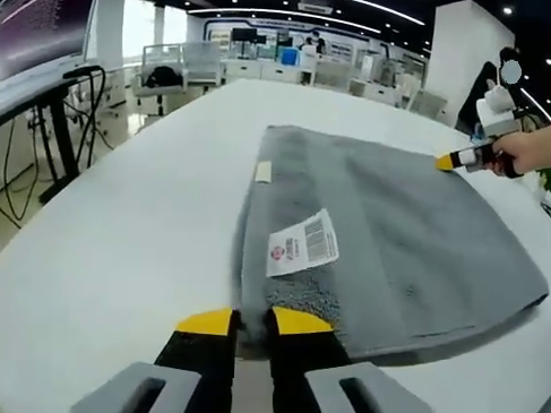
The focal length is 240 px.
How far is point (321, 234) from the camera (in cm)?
16.0
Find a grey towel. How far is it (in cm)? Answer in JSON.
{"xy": [432, 270], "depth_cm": 14.8}
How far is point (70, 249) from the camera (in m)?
0.142
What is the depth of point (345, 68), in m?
2.448
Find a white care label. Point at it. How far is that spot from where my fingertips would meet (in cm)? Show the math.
Where the fingertips would meet: pixel (258, 294), depth: about 12.4 cm
White care label: pixel (307, 244), depth: about 15.5 cm
Forward = object depth - fingertip depth = 15.5 - 12.4 = 3.1 cm
Right of the fingertips: about 3.1 cm
Down from the fingertips: about -2.2 cm
Total distance = sqrt(forward^2 + right^2 + down^2) = sqrt(3.1^2 + 3.1^2 + (-2.2)^2) = 4.9 cm
